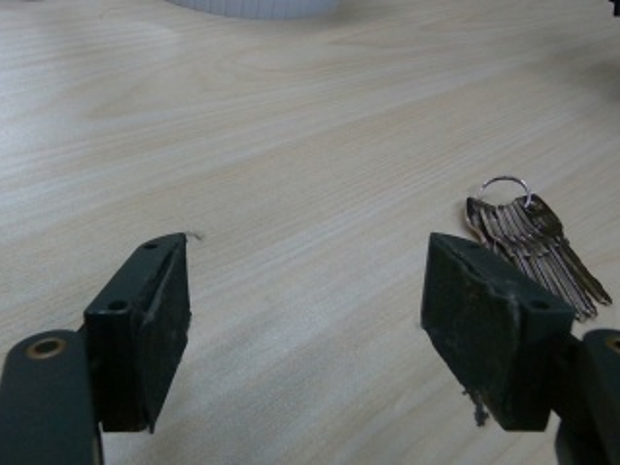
depth from camera for the keys at 535,248

7.2 inches

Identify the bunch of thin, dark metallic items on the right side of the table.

It looks like a bunch of keys or key-like metal tools on a ring.

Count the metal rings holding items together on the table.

One ring.

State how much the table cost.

I can't tell the table's price from the photo.

